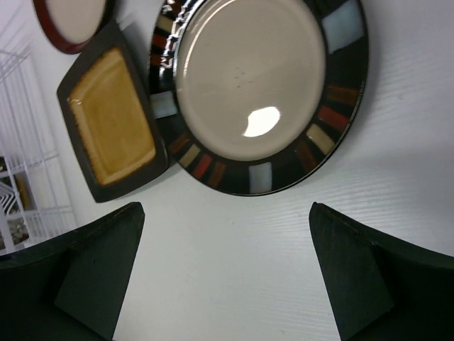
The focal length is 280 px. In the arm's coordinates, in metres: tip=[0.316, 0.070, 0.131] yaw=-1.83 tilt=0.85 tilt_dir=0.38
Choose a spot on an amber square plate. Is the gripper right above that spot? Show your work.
Amber square plate: at (114, 124)
Going straight down, the gripper lands at: (297, 172)
Error right in the picture ≈ -0.273 m
Error up in the picture ≈ 0.033 m
Picture right, in the arm's axes = (cos(yaw), sin(yaw)) = (cos(-1.83), sin(-1.83)) = (-0.256, -0.967)
Picture up, in the arm's axes = (-sin(yaw), cos(yaw)) = (0.967, -0.256)
Move = error right × picture right + error up × picture up = -0.273 × (-0.256, -0.967) + 0.033 × (0.967, -0.256) = (0.102, 0.256) m
New position = tip + move = (0.316, 0.070) + (0.102, 0.256) = (0.418, 0.326) m
Distance to move = √(0.102² + 0.256²) = 0.276 m
Lined up (within 0.02 m)? 0.276 ≥ 0.02, so no
